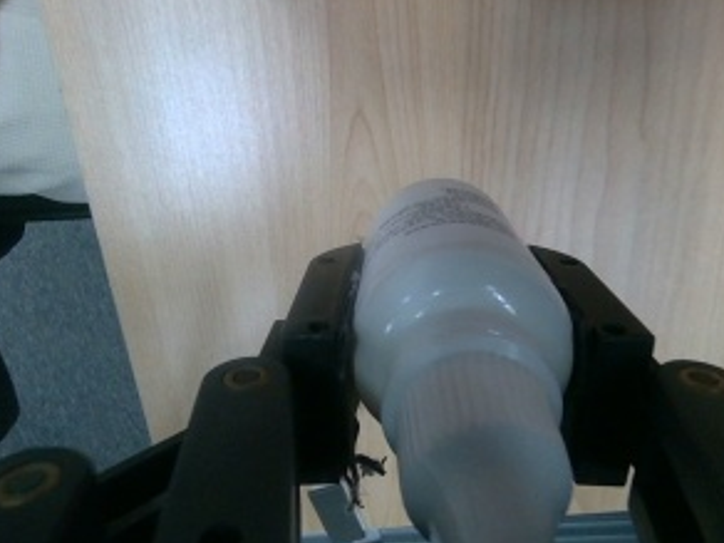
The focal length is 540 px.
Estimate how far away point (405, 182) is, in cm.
24.8
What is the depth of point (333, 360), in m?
0.077
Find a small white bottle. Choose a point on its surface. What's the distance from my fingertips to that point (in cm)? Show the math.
Where the fingertips would meet: pixel (431, 298), depth ≈ 11.2 cm
Small white bottle: pixel (459, 323), depth ≈ 7.2 cm
Ahead = object depth - fingertip depth = 7.2 - 11.2 = -4.0 cm
Right of the fingertips ≈ 0.1 cm
Down from the fingertips ≈ 0.1 cm
Total distance = sqrt(ahead^2 + right^2 + down^2) = sqrt((-4.0)^2 + 0.1^2 + 0.1^2) = 4.0 cm
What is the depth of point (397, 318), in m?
0.076
